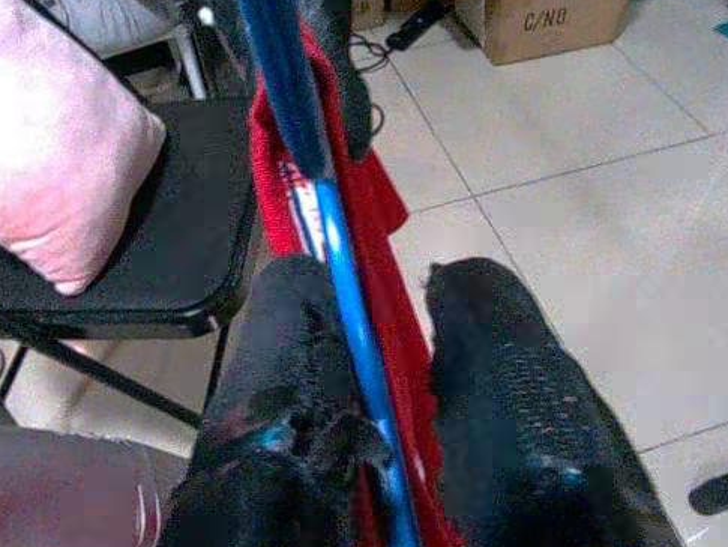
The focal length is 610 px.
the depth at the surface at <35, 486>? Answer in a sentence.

The surface at <35, 486> sits 33.2 cm from the camera.

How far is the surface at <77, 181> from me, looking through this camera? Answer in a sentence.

The z-distance from the camera to the surface at <77, 181> is 66.7 cm.

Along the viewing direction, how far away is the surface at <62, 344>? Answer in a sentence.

Along the camera's viewing axis, the surface at <62, 344> is 70.1 cm out.

